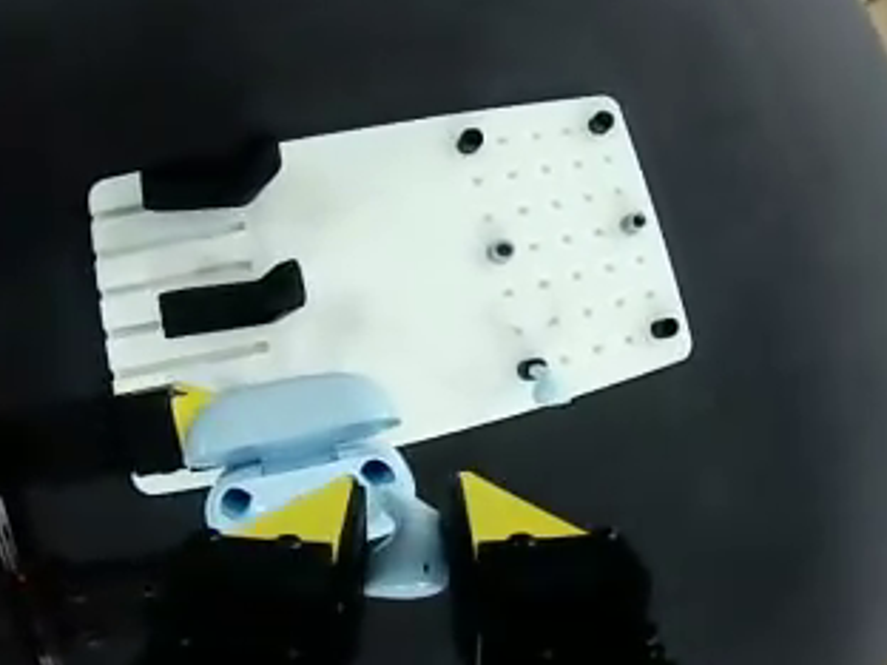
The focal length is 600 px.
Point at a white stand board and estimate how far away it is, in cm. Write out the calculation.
Location: (393, 220)
Endpoints: (357, 132), (417, 438)
Apparent size = sqrt((417 - 357)^2 + (438 - 132)^2) = 312 px
Real size ≈ 15.6 cm
Distance = focal length * real size / apparent size = 600 * 15.6 / 312 = 30.0 cm
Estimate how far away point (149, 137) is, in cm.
29.1
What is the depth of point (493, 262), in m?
0.300
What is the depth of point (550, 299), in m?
0.301
